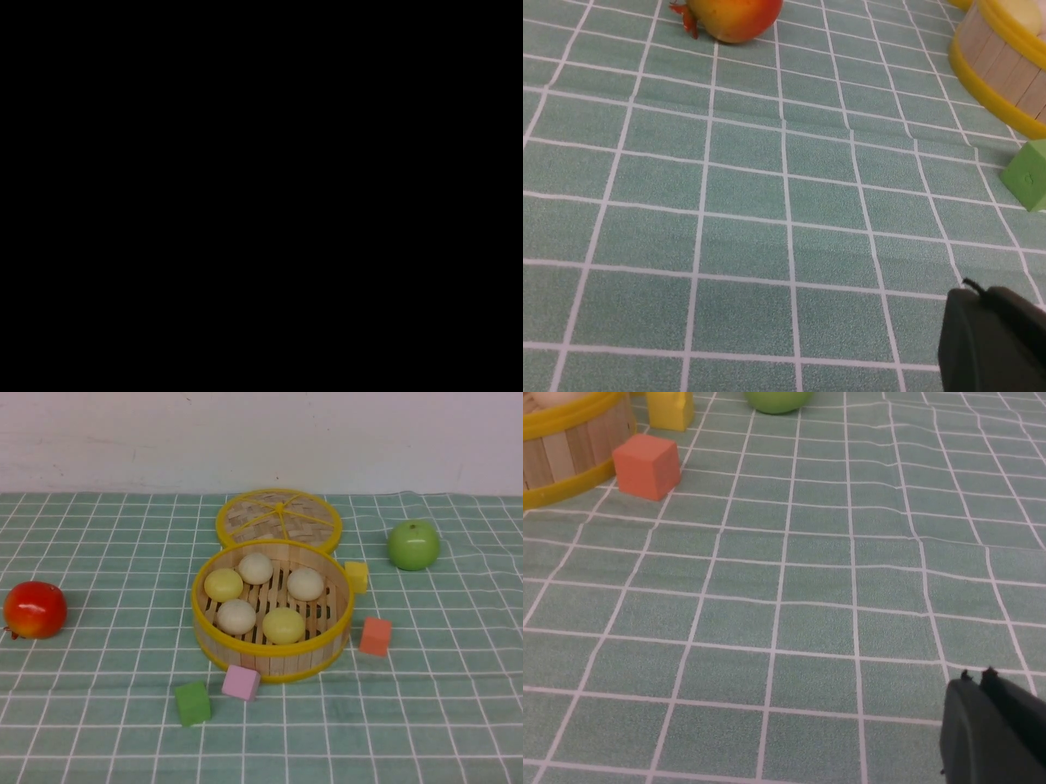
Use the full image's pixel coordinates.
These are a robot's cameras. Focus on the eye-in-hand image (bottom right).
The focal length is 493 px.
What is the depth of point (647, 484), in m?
0.379
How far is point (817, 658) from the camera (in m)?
0.272
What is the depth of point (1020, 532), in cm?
36.6
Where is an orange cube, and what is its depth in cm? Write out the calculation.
Pixel: (647, 466)
Endpoints: (614, 459), (681, 474)
Apparent span = √((681 - 614)² + (474 - 459)²) = 69 px
Physical span ≈ 5.3 cm
Depth = focal length · physical span / apparent span = 493 · 5.3 / 69 = 37.9 cm
